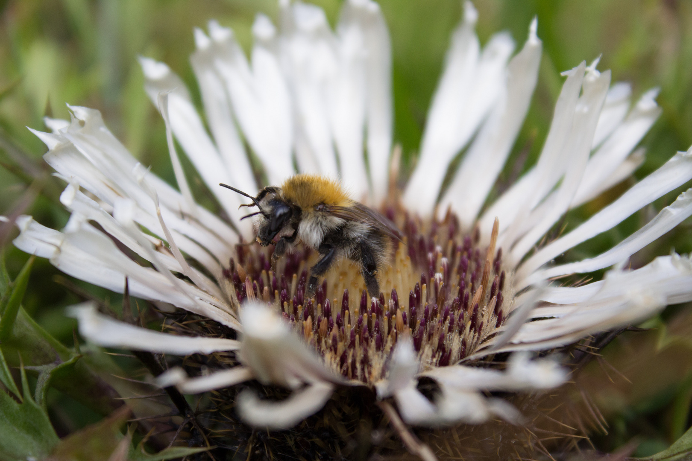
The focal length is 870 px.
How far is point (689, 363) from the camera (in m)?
0.08
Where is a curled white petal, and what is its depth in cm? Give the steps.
Pixel: (141, 335)
Endpoints: (71, 316), (236, 349)
Apparent span = sqrt((236 - 71)**2 + (349 - 316)**2) = 168 px
Actual span ~ 1.4 cm
Depth = focal length * actual span / apparent span = 870 * 1.4 / 168 = 7.2 cm
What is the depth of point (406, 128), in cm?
12.1
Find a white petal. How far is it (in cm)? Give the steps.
Pixel: (115, 269)
Endpoints: (21, 229), (239, 327)
Apparent span = sqrt((239 - 21)**2 + (327 - 229)**2) = 239 px
Actual span ~ 2.2 cm
Depth = focal length * actual span / apparent span = 870 * 2.2 / 239 = 8.0 cm
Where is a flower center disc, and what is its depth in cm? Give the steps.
Pixel: (375, 324)
Endpoints: (240, 301), (506, 293)
Apparent span = sqrt((506 - 240)**2 + (301 - 293)**2) = 266 px
Actual span ~ 2.8 cm
Depth = focal length * actual span / apparent span = 870 * 2.8 / 266 = 9.2 cm
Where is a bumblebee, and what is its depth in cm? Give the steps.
Pixel: (322, 226)
Endpoints: (221, 184), (388, 254)
Apparent span = sqrt((388 - 221)**2 + (254 - 184)**2) = 181 px
Actual span ~ 1.9 cm
Depth = focal length * actual span / apparent span = 870 * 1.9 / 181 = 9.1 cm
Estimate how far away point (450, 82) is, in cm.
11.5
